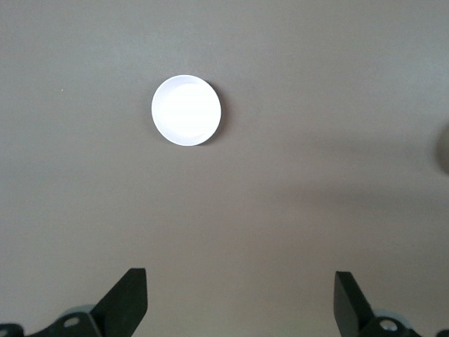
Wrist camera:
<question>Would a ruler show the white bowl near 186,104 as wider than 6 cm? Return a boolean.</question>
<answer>true</answer>
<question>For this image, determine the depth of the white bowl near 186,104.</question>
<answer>roughly 58.6 cm</answer>
